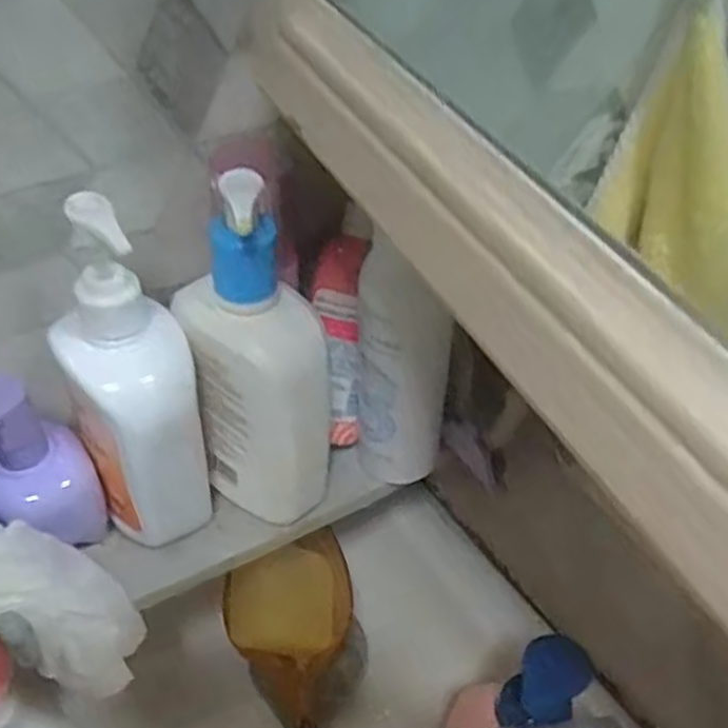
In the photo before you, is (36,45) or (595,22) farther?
(595,22)

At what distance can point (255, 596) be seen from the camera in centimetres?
50.5

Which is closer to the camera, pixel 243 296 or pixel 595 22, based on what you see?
pixel 243 296

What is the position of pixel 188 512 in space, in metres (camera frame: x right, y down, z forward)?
(-0.099, 0.085, 0.433)

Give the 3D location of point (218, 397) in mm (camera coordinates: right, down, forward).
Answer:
(-76, 20, 410)

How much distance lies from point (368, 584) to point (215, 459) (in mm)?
193

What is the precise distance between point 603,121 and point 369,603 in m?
0.345

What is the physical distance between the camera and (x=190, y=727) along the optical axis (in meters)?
0.531

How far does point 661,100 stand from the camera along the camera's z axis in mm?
472

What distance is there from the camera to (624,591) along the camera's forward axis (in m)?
0.471

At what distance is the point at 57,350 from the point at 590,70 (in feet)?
1.030

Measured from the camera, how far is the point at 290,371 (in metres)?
0.376

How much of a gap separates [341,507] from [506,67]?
24.8 cm

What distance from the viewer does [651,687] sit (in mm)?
456

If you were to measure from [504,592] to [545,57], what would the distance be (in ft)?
1.087

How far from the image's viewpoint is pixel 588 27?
17.91 inches

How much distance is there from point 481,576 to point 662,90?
0.316 m

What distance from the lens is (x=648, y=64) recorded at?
1.547 feet

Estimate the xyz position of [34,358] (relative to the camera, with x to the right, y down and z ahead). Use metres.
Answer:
(-0.179, 0.000, 0.429)

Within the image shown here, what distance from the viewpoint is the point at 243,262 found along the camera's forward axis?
0.367 meters
